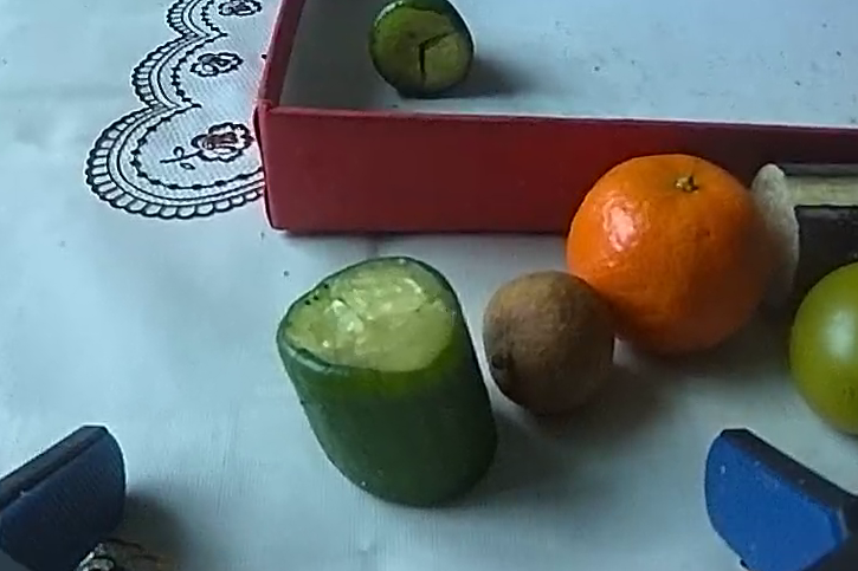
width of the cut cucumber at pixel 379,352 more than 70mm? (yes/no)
No.
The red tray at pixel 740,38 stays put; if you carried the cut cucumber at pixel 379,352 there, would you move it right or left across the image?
right
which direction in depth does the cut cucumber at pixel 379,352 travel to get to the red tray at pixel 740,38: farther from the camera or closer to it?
farther
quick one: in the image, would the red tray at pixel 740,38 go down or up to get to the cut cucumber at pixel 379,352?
down
